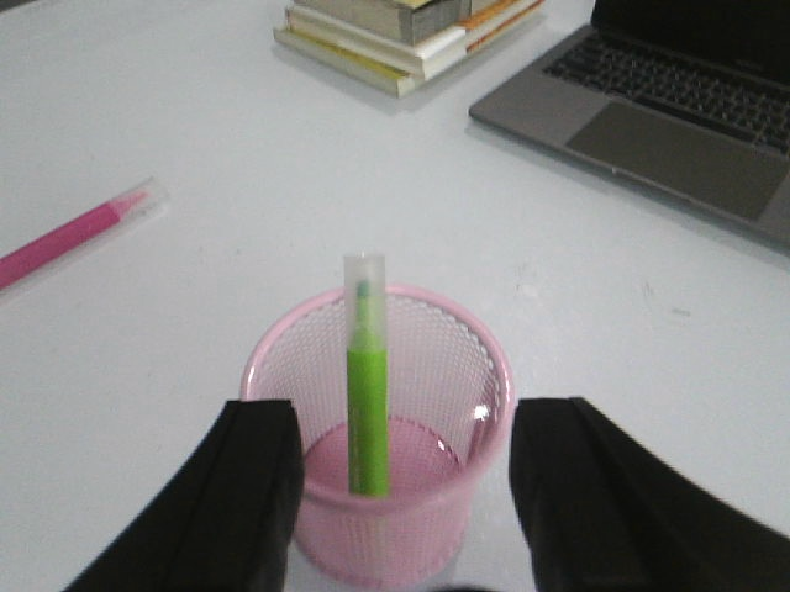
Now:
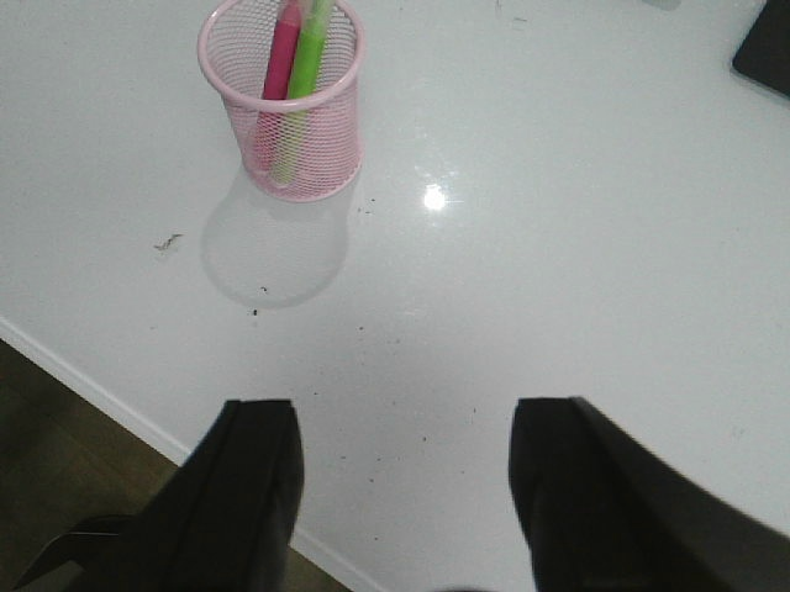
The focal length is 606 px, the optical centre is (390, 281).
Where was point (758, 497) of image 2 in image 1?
out of view
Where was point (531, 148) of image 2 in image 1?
hidden
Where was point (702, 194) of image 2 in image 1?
out of view
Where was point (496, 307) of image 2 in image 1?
out of view
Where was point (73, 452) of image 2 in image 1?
out of view
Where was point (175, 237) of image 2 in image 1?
out of view
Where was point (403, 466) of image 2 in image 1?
out of view
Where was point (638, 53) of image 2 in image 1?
out of view
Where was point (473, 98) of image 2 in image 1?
[636, 425]
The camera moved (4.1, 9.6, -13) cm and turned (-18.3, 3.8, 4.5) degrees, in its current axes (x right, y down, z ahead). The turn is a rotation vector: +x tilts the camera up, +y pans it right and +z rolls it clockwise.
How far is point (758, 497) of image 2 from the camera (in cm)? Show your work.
Same point in image 1: out of view, so can't triangulate
Depth ≈ 33.0 cm
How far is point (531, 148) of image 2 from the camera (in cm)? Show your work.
Same point in image 1: hidden, so can't triangulate
Depth ≈ 42.4 cm
